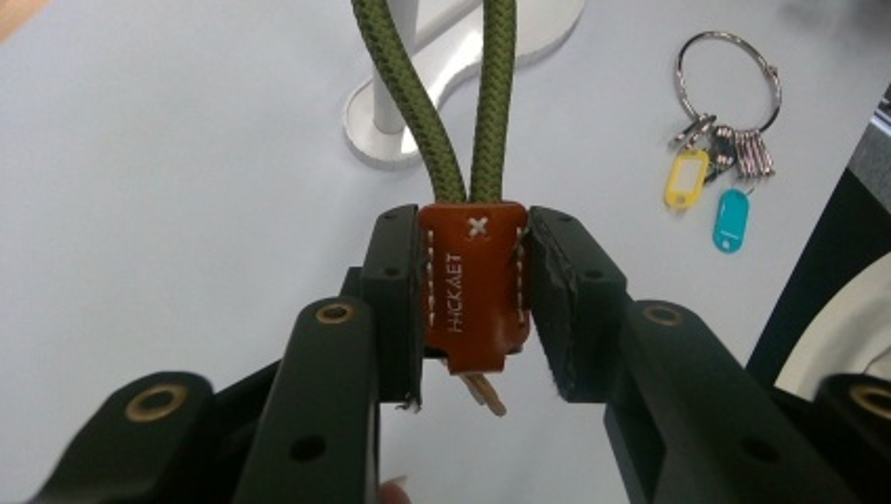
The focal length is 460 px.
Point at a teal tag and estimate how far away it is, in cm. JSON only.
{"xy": [728, 236], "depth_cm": 31.9}
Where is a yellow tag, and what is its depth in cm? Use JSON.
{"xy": [692, 162], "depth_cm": 32.1}
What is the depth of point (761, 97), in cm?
34.9
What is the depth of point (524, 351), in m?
0.288
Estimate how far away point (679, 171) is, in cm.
32.2
